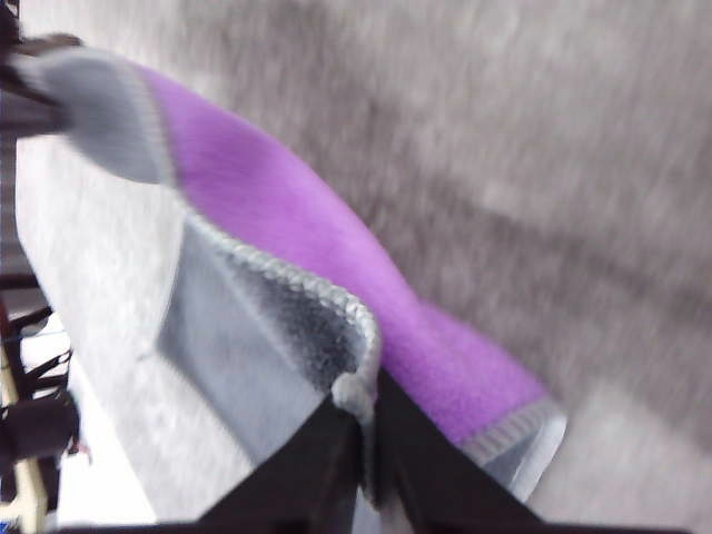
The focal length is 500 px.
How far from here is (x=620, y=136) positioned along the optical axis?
0.125 meters

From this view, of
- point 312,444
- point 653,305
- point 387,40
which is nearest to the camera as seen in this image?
point 312,444

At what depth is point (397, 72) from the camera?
17.9 cm

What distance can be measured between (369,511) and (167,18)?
31.3 cm

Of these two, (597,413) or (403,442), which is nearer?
(403,442)

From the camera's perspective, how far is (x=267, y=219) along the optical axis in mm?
171

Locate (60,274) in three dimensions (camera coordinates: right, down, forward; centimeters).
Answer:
(-34.6, 1.0, 57.4)

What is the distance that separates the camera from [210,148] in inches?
7.41

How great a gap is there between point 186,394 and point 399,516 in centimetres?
28.0

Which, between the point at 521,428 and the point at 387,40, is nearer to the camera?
the point at 521,428

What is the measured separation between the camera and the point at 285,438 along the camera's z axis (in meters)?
0.234

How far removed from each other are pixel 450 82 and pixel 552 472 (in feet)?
0.399

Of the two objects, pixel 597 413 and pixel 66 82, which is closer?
pixel 597 413

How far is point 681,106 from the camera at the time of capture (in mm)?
115

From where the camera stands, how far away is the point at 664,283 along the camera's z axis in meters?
0.119

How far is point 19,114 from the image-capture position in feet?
0.675

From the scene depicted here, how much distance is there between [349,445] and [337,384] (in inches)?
0.60

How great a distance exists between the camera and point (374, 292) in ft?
0.503

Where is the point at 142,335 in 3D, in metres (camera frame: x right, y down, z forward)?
(-0.169, 0.053, 0.383)

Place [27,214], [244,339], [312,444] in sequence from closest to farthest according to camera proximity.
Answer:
[312,444] < [244,339] < [27,214]

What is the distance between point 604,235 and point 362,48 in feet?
0.381

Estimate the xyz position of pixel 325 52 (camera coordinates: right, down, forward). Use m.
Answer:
(-0.017, -0.088, 0.208)

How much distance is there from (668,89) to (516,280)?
6.0cm
